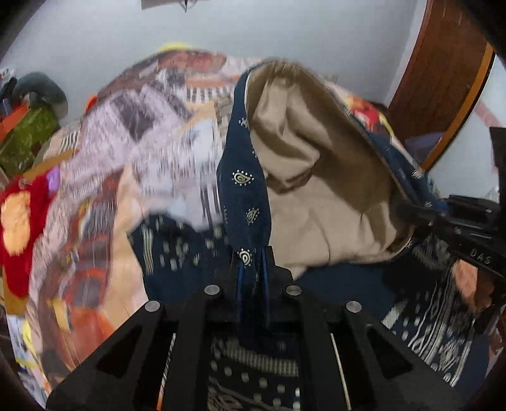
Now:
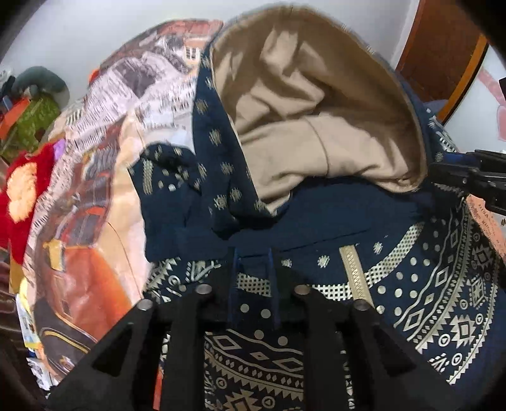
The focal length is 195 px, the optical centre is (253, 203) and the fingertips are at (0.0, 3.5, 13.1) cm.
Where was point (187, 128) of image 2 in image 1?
[188, 199]
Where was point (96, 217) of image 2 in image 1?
[98, 281]
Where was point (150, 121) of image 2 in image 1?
[148, 184]
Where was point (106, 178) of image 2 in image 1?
[105, 241]
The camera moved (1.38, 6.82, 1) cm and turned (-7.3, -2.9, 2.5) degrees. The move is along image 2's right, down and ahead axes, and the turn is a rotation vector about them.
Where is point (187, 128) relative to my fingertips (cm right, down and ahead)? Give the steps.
Same point in image 1: (188, 199)
Lens distortion: too large to triangulate
Depth: about 23.7 cm
Right of the camera: about -8.9 cm
Down from the camera: about -10.1 cm
Offset = (right, down, depth) - fingertips = (-8.9, -10.1, 23.7) - (0.0, 3.5, 13.1) = (-8.9, -13.6, 10.6) cm
Between the fingers? no
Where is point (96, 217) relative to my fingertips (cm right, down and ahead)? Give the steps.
Same point in image 1: (98, 281)
Lens distortion: too large to triangulate
Depth: about 19.1 cm
Right of the camera: about -20.4 cm
Down from the camera: about 1.7 cm
Offset = (right, down, depth) - fingertips = (-20.4, 1.7, 19.1) - (0.0, 3.5, 13.1) = (-20.4, -1.8, 6.0) cm
Between the fingers? no
